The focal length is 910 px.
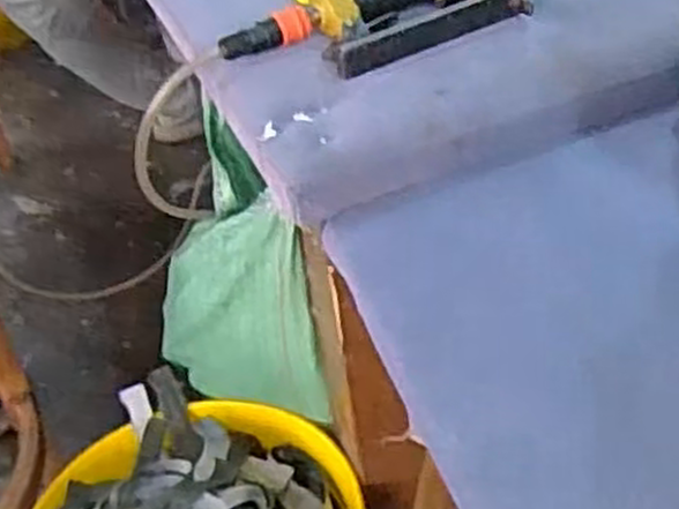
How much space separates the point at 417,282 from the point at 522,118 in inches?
7.41

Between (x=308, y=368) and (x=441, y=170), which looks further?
(x=308, y=368)

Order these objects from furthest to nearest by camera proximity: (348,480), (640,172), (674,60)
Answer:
(348,480)
(674,60)
(640,172)

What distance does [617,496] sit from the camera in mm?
475

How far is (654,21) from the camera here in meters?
0.743

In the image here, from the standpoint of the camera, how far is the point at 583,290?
0.563m

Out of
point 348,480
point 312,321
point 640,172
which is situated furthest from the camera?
point 348,480

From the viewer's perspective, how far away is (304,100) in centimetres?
70.1

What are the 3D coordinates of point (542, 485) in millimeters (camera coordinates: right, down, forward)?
(109, 124, 483)

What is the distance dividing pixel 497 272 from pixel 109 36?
1.407 m

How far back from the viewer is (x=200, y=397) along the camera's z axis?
40.98 inches

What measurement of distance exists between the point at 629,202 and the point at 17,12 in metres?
1.397

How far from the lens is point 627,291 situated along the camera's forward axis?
0.560 metres

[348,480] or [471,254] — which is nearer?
[471,254]

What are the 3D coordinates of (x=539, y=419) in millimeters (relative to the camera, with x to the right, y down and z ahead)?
(113, 94, 508)

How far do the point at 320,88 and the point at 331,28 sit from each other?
0.069 meters

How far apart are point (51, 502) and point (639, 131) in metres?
0.680

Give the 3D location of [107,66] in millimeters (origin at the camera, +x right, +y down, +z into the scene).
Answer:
(-445, -370, 1859)

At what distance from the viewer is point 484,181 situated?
645 millimetres

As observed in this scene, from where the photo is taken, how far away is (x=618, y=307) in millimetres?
552

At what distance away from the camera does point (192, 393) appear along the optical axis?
1.039 metres

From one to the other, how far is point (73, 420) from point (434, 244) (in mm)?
1229

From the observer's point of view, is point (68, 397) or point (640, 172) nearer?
point (640, 172)
